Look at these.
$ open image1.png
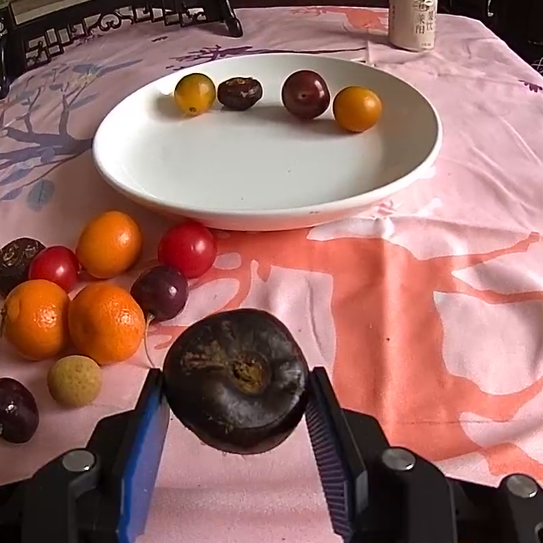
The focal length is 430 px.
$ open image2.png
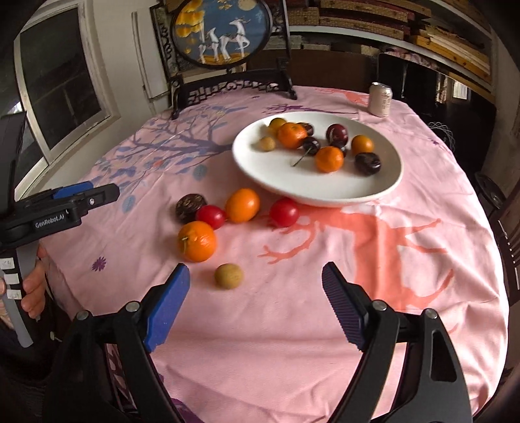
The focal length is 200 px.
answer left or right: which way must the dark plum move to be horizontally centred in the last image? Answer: left
